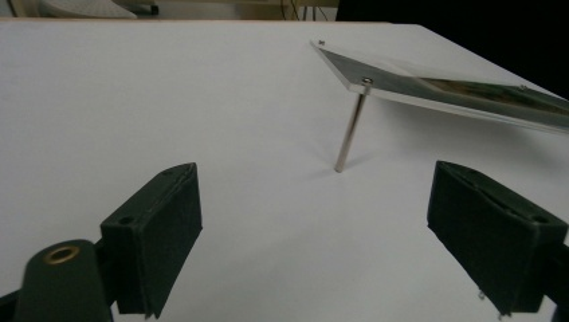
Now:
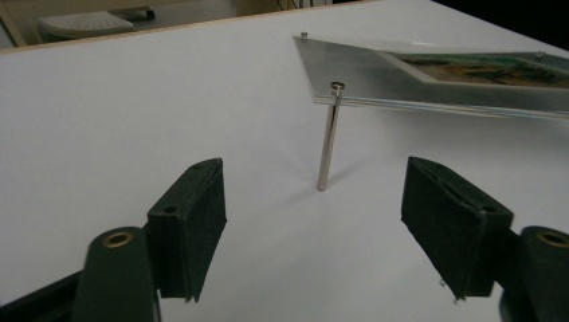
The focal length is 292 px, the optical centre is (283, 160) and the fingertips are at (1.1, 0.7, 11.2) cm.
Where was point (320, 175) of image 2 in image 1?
[339, 157]
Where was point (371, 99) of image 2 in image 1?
[395, 93]
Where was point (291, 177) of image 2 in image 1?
[311, 158]
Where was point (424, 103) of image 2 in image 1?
[438, 102]
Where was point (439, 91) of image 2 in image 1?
[447, 97]
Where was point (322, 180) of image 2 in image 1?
[341, 162]
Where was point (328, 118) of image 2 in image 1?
[354, 106]
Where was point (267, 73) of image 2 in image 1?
[286, 71]
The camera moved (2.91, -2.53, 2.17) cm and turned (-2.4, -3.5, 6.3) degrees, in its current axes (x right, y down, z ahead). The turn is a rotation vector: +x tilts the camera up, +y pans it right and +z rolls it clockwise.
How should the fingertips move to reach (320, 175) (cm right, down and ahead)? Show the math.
Same point in image 1: (339, 157)
Lens distortion: small
Corrected for the turn = (339, 157) rotated by (2.4, 3.5, -6.3) degrees = (356, 137)
Parallax in y = 137 - 175 = -38 px
Pixels from centre = 137 - 160 = -23 px
Depth = (focal length * move down - pixels from centre * move ahead) / parallax = (292 * (-2.53) - (-23) * 2.17) / (-38) = (-738.76 - (-49.91)) / (-38) = -688.85 / (-38) = 18.1 cm
Right of the camera = (x - centre x) * depth / focal length = (320 - 283) * 18.1 / 292 = 2.3 cm
Down from the camera = (y - centre y) * depth / focal length = (175 - 160) * 18.1 / 292 = 0.9 cm
Offset = (right, down, depth) - fingertips = (2.3, 0.9, 18.1) - (1.1, 0.7, 11.2) = (1.2, 0.2, 6.9) cm
Would the fingertips close on that exact spot? no
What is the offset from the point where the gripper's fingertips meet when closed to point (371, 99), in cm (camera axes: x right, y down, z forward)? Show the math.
Same point in image 1: (395, 93)
Lens distortion: small
Corrected for the turn = (395, 93) rotated by (2.4, 3.5, -6.3) degrees = (408, 65)
Parallax in x = 408 - 371 = 37 px
Pixels from centre = 408 - 283 = 125 px
Depth = (focal length * move right - pixels from centre * move ahead) / parallax = (292 * 2.91 - 125 * 2.17) / 37 = (849.72 - 271.25) / 37 = 578.47 / 37 = 15.6 cm
Right of the camera = (x - centre x) * depth / focal length = (371 - 283) * 15.6 / 292 = 4.7 cm
Down from the camera = (y - centre y) * depth / focal length = (99 - 160) * 15.6 / 292 = -3.3 cm
Offset = (right, down, depth) - fingertips = (4.7, -3.3, 15.6) - (1.1, 0.7, 11.2) = (3.6, -4.0, 4.4) cm
Would the fingertips close on that exact spot? no
